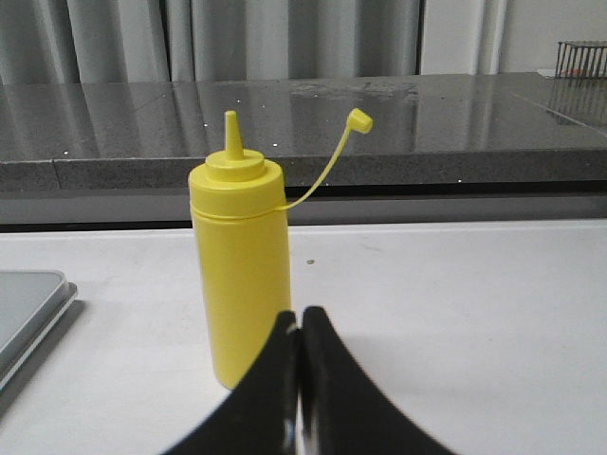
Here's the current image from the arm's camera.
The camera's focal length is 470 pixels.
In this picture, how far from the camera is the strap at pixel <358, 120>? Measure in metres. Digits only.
0.287

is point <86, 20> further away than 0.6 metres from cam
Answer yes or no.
Yes

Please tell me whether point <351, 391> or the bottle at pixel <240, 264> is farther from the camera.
bottle at pixel <240, 264>

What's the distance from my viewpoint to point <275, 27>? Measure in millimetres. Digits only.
1094

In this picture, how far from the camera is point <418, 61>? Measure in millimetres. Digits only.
1126

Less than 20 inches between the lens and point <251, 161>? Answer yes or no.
Yes

